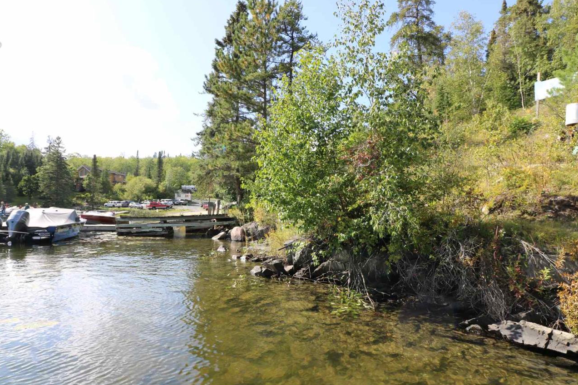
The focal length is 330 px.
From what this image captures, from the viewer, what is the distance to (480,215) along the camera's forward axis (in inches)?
367

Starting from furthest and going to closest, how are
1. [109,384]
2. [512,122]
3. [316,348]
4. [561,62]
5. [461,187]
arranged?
[561,62], [512,122], [461,187], [316,348], [109,384]

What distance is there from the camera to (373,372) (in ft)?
18.4

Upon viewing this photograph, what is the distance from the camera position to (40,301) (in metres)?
9.38

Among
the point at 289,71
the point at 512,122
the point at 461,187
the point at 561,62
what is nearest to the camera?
the point at 461,187

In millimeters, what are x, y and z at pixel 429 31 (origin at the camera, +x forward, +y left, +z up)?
(32973, -13533, 15498)

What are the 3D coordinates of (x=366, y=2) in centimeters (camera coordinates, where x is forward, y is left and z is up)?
(1060, -240, 588)

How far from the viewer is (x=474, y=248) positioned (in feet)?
27.5

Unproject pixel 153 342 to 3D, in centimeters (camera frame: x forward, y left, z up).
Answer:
(677, 284, -313)

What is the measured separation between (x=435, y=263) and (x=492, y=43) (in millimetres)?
42439

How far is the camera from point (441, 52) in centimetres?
3331

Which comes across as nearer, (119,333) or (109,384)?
(109,384)

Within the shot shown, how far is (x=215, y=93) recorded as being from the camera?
26.5 meters

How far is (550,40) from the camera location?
32255 mm

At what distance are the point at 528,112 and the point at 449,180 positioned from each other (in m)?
20.0

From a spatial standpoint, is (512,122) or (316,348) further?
(512,122)

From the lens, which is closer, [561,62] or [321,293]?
[321,293]

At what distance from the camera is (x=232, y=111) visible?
2563 cm

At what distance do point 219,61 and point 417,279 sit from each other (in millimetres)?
22839

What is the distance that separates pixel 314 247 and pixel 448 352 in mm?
5745

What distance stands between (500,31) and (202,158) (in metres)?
36.9

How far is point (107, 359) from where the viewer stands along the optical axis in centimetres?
599

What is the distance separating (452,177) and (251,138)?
16.2m
